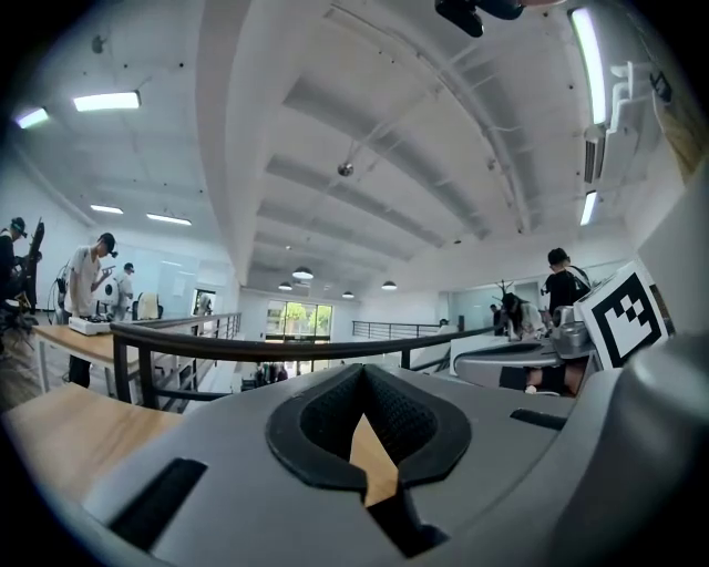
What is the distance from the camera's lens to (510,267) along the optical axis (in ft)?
12.76

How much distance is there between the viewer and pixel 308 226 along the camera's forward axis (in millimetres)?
4627

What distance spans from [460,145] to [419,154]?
2.309 ft

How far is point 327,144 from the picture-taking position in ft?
7.79

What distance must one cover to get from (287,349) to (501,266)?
5.70m

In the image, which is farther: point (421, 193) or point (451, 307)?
point (451, 307)

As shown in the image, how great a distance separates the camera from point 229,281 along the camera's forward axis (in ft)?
14.41

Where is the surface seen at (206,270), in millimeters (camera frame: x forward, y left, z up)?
(3960, 4568, 292)

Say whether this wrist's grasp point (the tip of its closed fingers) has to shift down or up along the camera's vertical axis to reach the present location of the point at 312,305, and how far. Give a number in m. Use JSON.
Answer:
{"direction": "down", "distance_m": 1.028}

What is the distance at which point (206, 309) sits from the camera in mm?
4013

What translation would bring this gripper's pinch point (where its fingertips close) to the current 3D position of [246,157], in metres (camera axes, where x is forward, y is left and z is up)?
(1.340, 1.315, 1.470)

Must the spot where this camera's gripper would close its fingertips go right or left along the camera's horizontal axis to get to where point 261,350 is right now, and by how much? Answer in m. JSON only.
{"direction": "left", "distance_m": 0.414}

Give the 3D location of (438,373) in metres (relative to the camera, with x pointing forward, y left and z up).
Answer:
(1.083, -0.577, -0.692)

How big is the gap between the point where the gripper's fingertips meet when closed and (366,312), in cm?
794.4

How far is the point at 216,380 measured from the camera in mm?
1752

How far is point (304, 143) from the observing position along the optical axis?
234.0cm

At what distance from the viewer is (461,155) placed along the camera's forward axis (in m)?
2.20

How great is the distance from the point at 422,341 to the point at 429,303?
16.988ft

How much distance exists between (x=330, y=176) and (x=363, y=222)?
1.77 metres

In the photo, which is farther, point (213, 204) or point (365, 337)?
point (365, 337)

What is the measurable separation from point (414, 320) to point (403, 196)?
4.50 metres

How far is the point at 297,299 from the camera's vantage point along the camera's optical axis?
6.89 meters

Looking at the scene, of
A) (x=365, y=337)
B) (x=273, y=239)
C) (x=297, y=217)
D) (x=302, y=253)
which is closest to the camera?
(x=297, y=217)

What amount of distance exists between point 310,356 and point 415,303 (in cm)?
610.0

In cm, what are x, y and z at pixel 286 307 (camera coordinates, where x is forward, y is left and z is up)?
(671.9, 312.6, -113.8)

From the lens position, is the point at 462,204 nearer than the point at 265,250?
Yes

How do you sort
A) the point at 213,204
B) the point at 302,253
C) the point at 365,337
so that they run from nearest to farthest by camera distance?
1. the point at 213,204
2. the point at 302,253
3. the point at 365,337
